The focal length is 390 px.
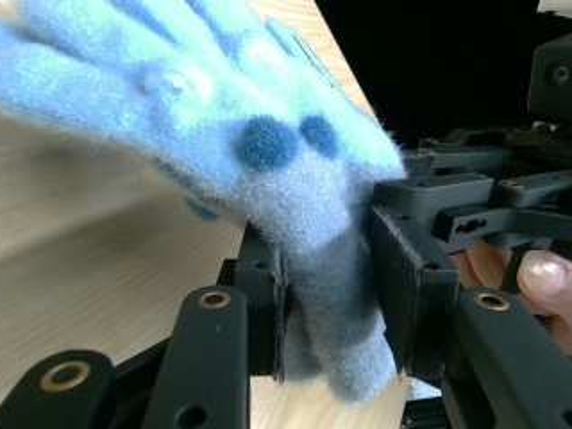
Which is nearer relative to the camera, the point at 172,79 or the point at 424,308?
the point at 424,308

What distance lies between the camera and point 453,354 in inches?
2.72

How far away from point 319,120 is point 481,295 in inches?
2.49

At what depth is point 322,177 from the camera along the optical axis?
9.6 cm

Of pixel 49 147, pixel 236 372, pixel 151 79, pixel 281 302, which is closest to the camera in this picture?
pixel 236 372

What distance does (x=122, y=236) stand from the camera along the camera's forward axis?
13.7cm

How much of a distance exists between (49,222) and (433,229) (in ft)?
0.374

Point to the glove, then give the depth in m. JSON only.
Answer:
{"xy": [210, 134], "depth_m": 0.097}

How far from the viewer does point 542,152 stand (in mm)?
150

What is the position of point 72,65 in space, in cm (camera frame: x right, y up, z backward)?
(-4.5, 3.2, -8.3)

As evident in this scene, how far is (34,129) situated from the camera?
0.128 meters

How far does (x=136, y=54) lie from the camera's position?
0.102 m

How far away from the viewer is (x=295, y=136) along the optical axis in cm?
10.4

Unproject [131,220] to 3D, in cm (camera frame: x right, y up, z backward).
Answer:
(-5.6, -0.2, -14.3)

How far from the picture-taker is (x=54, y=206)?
12.3cm

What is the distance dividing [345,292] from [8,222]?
97mm

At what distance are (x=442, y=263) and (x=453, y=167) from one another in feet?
0.303

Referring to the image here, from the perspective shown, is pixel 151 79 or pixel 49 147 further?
pixel 49 147
